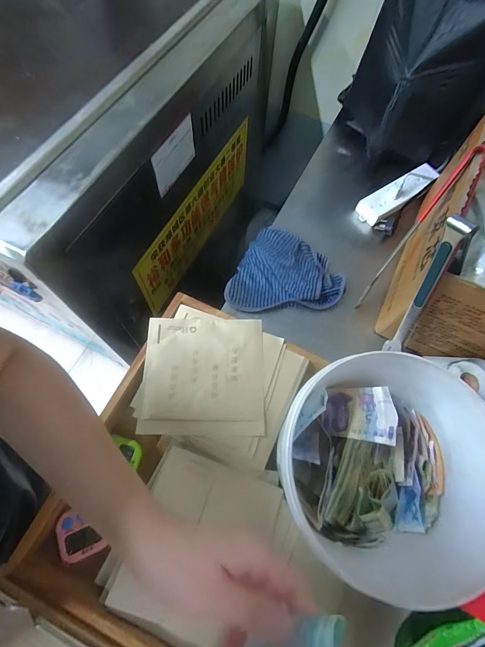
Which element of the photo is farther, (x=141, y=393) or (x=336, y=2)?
(x=336, y=2)

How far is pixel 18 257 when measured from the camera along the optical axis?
1.513ft

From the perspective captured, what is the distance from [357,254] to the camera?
692mm

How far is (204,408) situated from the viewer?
0.448 m

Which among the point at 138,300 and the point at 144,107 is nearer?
the point at 144,107

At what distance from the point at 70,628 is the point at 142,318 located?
0.594 metres

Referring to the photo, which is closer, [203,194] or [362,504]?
[362,504]

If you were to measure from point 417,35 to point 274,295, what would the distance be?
47.6 cm

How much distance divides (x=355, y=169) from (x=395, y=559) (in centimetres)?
71.5

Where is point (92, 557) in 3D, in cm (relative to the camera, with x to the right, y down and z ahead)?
(-19.0, 29.7, 40.8)

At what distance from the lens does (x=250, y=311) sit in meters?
0.568

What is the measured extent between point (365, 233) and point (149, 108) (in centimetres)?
47.5

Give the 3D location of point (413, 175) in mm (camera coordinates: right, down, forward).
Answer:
(350, -302, 660)

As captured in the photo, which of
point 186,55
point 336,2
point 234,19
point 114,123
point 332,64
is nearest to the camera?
point 114,123

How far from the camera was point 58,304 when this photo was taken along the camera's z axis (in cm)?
77.4

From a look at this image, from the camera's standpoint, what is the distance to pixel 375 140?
2.267 feet

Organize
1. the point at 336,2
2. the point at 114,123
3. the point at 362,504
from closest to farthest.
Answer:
the point at 362,504 < the point at 114,123 < the point at 336,2

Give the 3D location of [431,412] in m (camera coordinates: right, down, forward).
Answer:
(0.231, 0.109, 0.395)

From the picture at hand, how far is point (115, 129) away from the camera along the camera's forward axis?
551 millimetres

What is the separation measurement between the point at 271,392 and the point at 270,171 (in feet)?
4.008

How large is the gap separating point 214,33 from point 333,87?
54.8cm

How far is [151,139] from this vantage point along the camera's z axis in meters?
0.592

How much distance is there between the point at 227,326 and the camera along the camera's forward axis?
49.3cm
